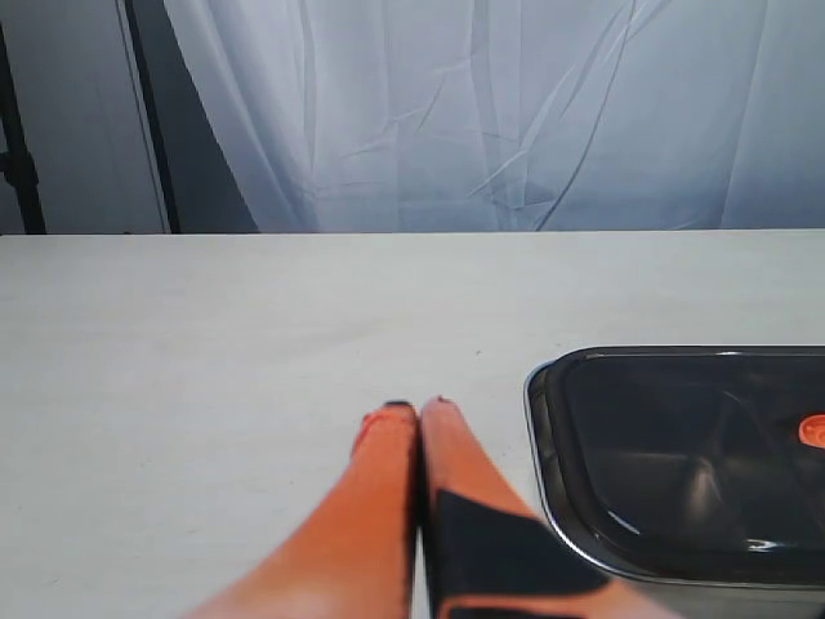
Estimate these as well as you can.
The lid is at a depth of 0.324 meters.
Measured left/right from the fingertips, the lid sits 0.122 meters right.
